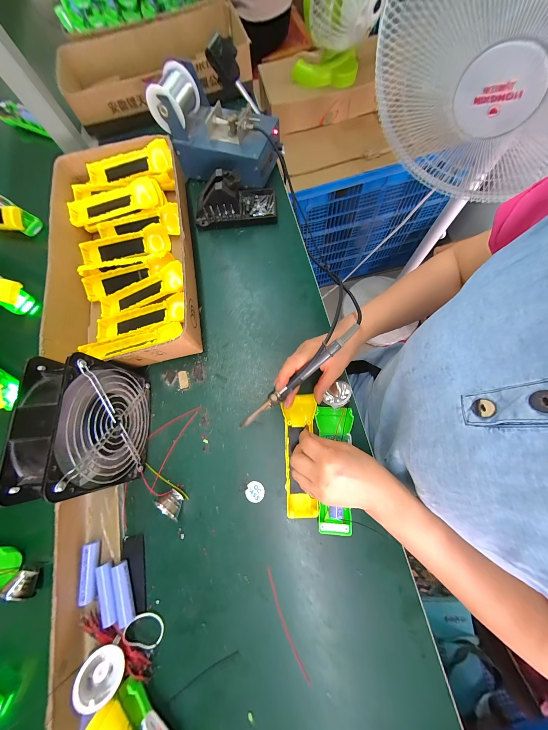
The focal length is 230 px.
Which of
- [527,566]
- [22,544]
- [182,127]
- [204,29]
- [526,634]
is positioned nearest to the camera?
[527,566]

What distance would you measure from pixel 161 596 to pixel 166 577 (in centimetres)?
2.1

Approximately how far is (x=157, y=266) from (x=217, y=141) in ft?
0.873

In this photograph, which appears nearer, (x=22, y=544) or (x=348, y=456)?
(x=348, y=456)

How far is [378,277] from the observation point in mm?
1194

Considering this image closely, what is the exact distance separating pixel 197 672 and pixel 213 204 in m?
0.683

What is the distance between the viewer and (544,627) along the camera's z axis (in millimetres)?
194

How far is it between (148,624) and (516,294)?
52.9 cm

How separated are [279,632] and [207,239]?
620mm

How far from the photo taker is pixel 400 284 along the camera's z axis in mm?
337

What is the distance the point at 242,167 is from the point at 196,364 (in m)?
0.386

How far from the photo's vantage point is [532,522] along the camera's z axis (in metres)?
0.147

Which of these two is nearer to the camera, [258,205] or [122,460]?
[122,460]

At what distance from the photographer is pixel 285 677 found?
0.898 feet

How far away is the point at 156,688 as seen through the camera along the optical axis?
0.278 metres

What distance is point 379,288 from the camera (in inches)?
46.15

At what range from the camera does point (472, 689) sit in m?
0.576

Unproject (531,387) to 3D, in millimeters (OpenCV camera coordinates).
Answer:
(176, 16, 158)

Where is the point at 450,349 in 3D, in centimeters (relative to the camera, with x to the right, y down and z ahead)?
(15.6, -1.4, 20.4)

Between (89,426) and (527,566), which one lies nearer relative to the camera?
(527,566)

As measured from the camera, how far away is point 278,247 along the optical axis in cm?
44.4

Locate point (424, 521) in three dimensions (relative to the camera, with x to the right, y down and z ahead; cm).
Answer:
(15.3, 15.9, 23.5)

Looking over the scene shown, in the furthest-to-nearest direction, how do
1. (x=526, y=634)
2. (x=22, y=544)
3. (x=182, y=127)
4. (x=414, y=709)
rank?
(x=182, y=127), (x=22, y=544), (x=414, y=709), (x=526, y=634)
